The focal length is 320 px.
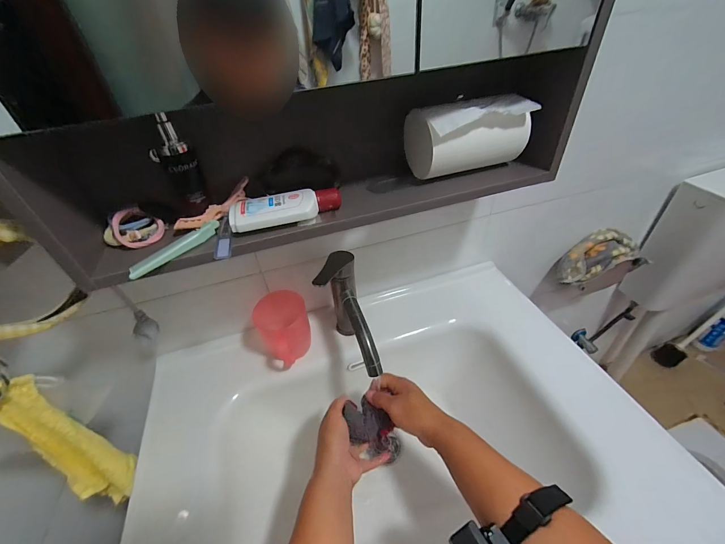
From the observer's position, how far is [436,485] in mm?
512

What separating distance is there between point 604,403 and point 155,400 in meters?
0.735

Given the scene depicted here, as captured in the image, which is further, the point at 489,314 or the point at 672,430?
the point at 672,430

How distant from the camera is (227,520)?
16.59 inches

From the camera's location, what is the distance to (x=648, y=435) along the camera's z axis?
1.505ft

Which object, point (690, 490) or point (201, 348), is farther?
point (201, 348)

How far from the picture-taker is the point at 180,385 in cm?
56.6

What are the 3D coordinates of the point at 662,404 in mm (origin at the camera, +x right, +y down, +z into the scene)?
(1210, 535, 1294)

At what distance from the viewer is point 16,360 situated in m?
0.500

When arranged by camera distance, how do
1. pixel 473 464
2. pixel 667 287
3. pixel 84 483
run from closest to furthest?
pixel 473 464
pixel 84 483
pixel 667 287

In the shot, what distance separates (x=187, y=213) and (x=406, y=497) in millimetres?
536

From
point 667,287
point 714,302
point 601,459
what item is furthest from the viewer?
point 714,302

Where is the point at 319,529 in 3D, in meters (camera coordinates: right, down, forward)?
(-0.047, 0.282, 0.351)

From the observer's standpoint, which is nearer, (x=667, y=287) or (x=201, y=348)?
(x=201, y=348)

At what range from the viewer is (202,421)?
52.3 centimetres

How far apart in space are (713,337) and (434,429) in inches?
68.38

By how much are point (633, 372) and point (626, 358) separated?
0.154 meters

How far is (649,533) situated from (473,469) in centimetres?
31.4

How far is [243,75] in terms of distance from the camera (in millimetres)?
720

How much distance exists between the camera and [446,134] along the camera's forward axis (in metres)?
0.378

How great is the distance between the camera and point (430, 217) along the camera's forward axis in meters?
0.648

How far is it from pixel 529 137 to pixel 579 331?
37.30 inches

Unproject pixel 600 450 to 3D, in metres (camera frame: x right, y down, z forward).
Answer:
(0.382, 0.286, 0.515)
